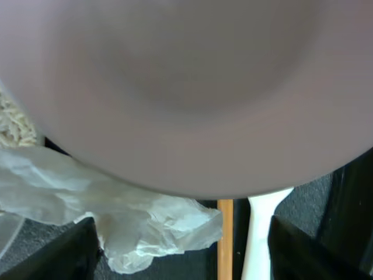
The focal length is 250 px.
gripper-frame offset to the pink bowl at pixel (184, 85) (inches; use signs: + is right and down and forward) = [0, -2, 1]
